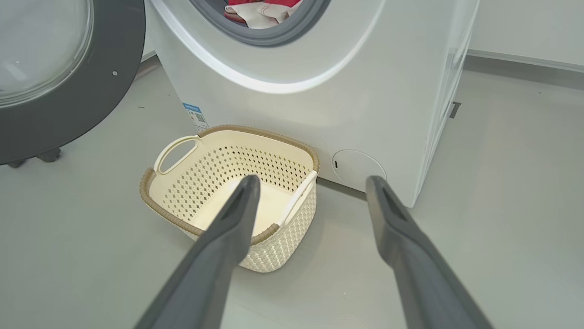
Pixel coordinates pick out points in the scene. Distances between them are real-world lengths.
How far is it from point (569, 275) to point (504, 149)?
0.30m

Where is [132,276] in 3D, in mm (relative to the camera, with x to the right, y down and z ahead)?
(-298, 207, 501)

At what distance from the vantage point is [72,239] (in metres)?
0.60

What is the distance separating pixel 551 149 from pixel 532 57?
31.2 centimetres

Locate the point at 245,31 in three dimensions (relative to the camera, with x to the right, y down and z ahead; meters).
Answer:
(-0.077, -0.221, 0.465)

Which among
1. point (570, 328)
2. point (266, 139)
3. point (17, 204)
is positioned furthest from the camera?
point (17, 204)

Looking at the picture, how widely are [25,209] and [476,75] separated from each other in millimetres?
1338

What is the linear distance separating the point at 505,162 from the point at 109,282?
0.83 m

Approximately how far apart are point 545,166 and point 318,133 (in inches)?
18.92

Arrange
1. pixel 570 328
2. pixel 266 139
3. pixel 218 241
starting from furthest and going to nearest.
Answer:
pixel 266 139
pixel 570 328
pixel 218 241

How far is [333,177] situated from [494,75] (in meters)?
0.68

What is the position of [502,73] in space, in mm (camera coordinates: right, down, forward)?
(647, -282, 816)

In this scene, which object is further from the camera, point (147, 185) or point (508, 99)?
point (508, 99)

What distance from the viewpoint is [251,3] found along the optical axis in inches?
18.99

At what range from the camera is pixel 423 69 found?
0.34 m

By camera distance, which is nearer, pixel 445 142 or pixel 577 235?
pixel 577 235

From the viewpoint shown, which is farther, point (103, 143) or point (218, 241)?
point (103, 143)

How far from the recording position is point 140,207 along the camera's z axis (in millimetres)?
647

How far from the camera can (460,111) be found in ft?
2.36

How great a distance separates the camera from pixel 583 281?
35.8cm

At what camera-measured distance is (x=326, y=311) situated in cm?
39.9

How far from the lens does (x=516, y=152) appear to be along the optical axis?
0.58 metres

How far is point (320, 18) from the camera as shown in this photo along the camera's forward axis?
38.5 centimetres
